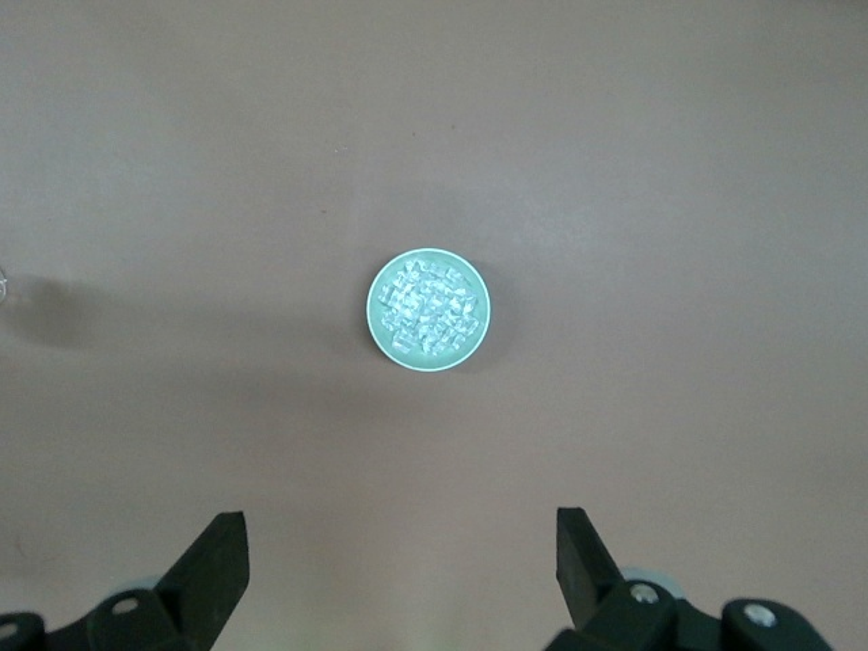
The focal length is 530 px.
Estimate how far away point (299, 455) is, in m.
0.647
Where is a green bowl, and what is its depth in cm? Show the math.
Position in the image: (417, 360)
Edges: (366, 309), (490, 309)
Size in pixels = 490 - 366 = 124 px
Physical size ~ 13.6 cm
Depth = focal length * physical size / size in pixels = 530 * 13.6 / 124 = 58.1 cm
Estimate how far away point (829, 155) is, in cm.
59.8
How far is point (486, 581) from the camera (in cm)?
66.9
